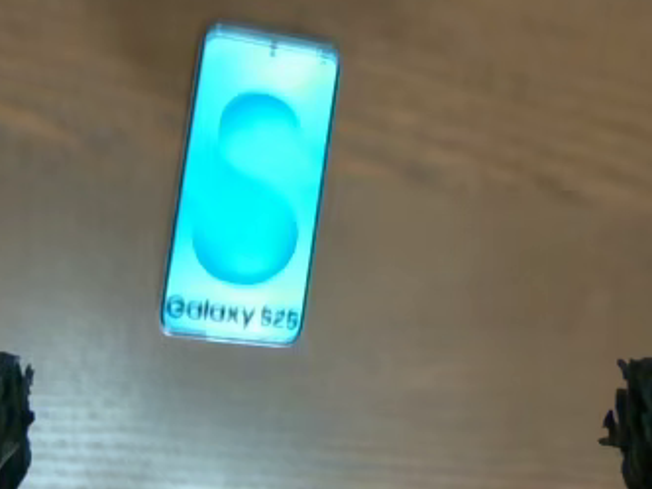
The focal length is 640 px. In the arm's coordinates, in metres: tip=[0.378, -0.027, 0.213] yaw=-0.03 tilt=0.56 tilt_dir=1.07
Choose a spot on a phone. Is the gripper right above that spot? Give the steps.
Phone: pixel (266, 77)
Where the gripper would land: (194, 255)
Gap right in the image ≈ 0.032 m
Gap up in the image ≈ 0.086 m
Image right, in the arm's axes = (cos(yaw), sin(yaw)) = (cos(-0.03), sin(-0.03)) = (1.000, -0.030)
Image up, in the arm's axes = (-sin(yaw), cos(yaw)) = (0.030, 1.000)
Move = gap right × image right + gap up × image up = 0.032 × (1.000, -0.030) + 0.086 × (0.030, 1.000) = (0.035, 0.085) m
Target = tip + move = (0.378, -0.027) + (0.035, 0.085) = (0.413, 0.058) m
Length of the move = √(0.035² + 0.085²) = 0.092 m
Lined up (within 0.02 m)? 0.092 ≥ 0.02, so no
